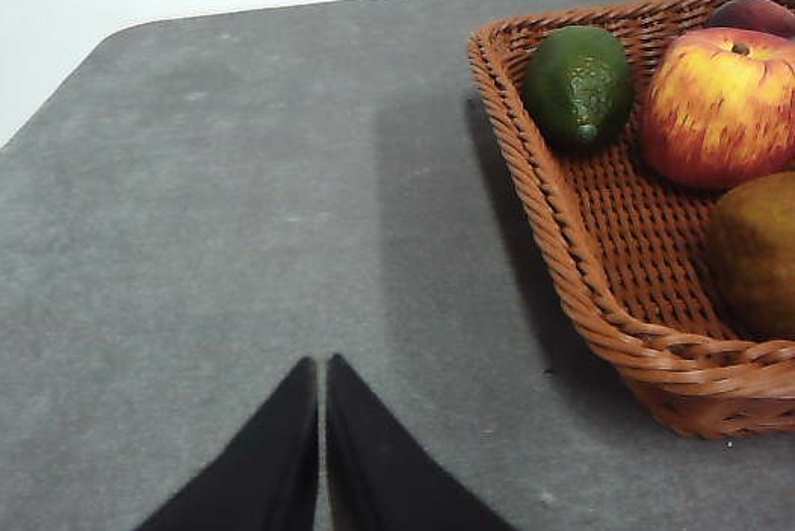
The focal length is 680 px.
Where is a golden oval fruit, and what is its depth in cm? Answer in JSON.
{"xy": [753, 253], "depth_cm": 24.5}
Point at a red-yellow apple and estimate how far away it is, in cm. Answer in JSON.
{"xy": [720, 105], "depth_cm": 29.5}
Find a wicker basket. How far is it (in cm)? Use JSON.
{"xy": [584, 241], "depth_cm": 24.0}
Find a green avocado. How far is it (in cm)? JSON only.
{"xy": [579, 83], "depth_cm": 34.9}
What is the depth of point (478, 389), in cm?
26.4
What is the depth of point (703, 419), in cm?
21.4
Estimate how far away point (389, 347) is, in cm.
28.9
